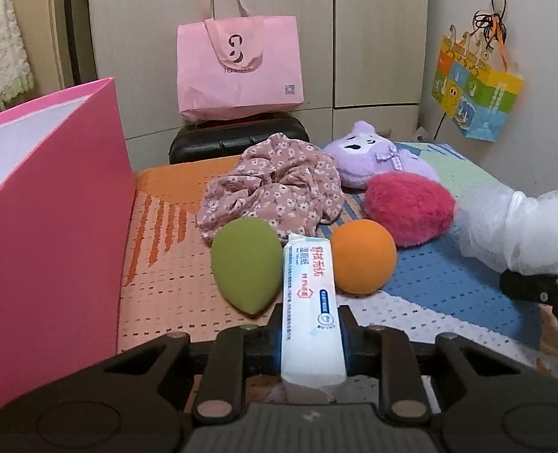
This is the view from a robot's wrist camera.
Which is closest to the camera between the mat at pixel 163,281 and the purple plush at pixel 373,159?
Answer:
The mat
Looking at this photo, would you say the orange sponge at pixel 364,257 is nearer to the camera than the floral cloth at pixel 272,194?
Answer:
Yep
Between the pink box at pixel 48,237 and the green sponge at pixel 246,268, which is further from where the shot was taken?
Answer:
The green sponge
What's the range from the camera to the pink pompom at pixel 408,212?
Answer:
19.6 centimetres
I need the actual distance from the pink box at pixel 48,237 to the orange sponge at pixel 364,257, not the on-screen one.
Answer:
14.9 centimetres
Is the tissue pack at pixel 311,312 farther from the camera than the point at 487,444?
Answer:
Yep
